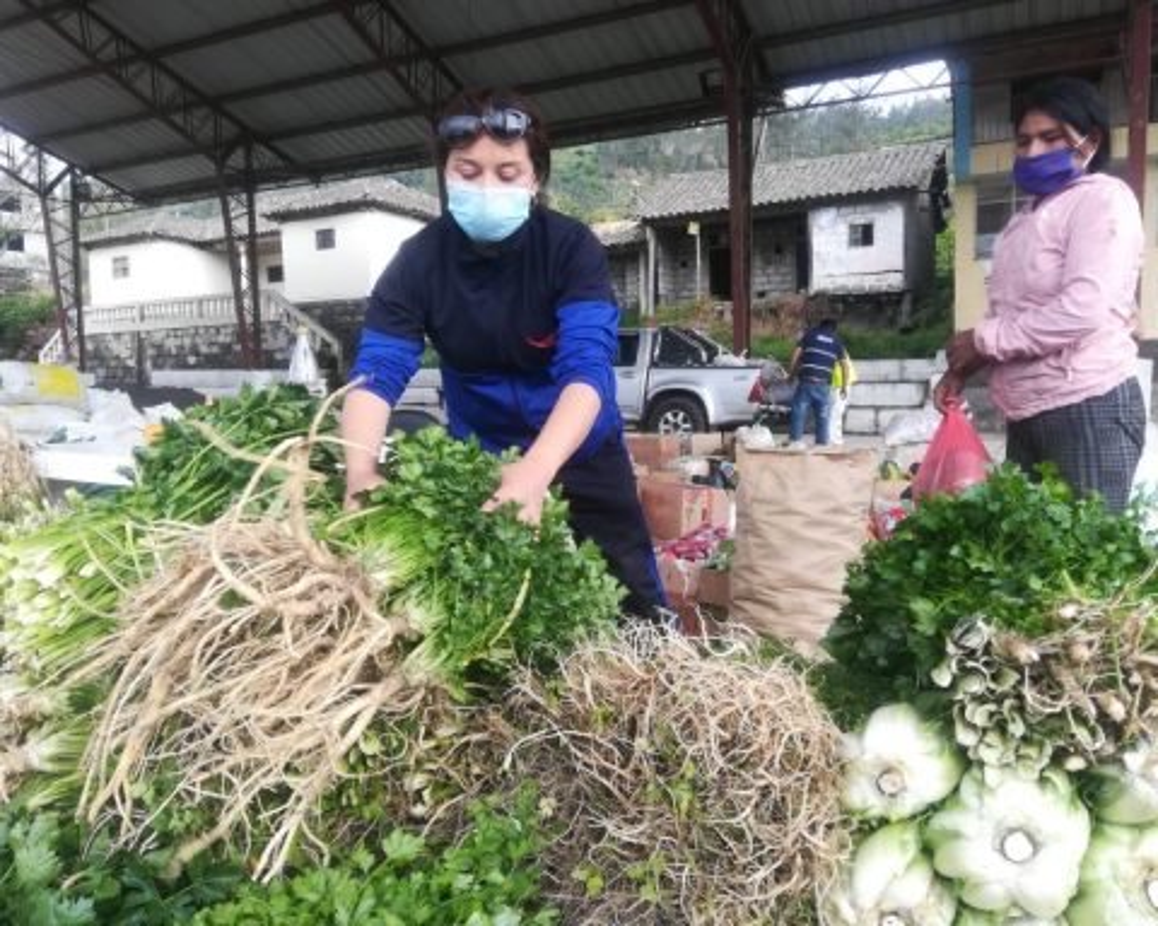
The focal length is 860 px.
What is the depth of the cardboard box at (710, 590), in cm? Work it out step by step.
Endpoints: (713, 568), (713, 606)
Actual size: about 14.6 cm
Size in pixels = 606 - 568 = 38 px
Distance from the camera = focal length * actual size / size in pixels = 860 * 14.6 / 38 = 330.4 cm
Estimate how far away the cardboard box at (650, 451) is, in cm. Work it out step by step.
Endpoints: (628, 450), (681, 453)
Actual size: about 35.4 cm
Size in pixels = sqrt((681 - 628)^2 + (453 - 450)^2) = 53 px
Distance from the camera = focal length * actual size / size in pixels = 860 * 35.4 / 53 = 574.4 cm
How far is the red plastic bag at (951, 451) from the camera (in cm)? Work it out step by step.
Endpoints: (958, 401), (915, 500)
Actual size: about 28.7 cm
Size in pixels = sqrt((958 - 915)^2 + (500 - 401)^2) = 108 px
Distance from the camera = focal length * actual size / size in pixels = 860 * 28.7 / 108 = 228.5 cm
